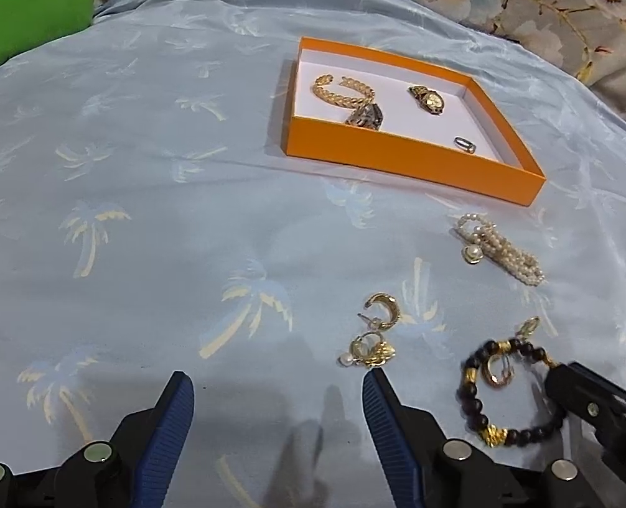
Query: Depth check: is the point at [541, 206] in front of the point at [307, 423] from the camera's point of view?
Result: No
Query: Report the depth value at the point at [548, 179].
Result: 0.328 meters
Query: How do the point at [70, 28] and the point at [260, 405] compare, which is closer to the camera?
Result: The point at [260, 405]
